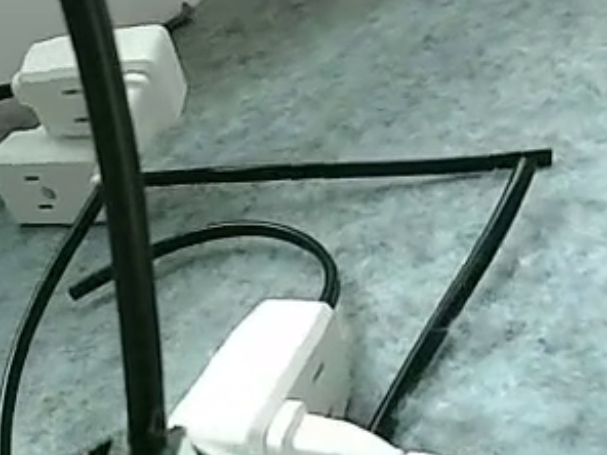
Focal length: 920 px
the camera and the spot at x=345, y=427 less than 3.2 inches apart? True or false? False.
For this image, determine the depth of the spot at x=5, y=9. 17.1 inches.
So how far away from us is the spot at x=60, y=54 in this picture? 11.8 inches.
